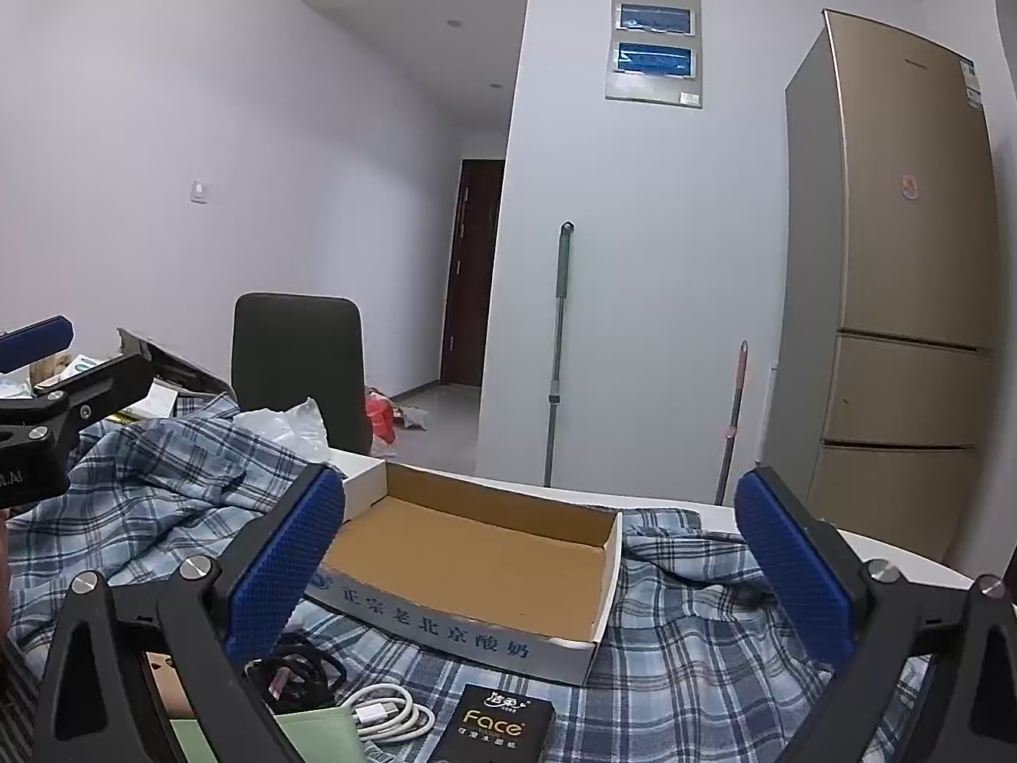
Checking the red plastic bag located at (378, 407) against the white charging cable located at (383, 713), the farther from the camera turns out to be the red plastic bag.
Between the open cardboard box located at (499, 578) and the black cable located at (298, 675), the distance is 7.6 inches.
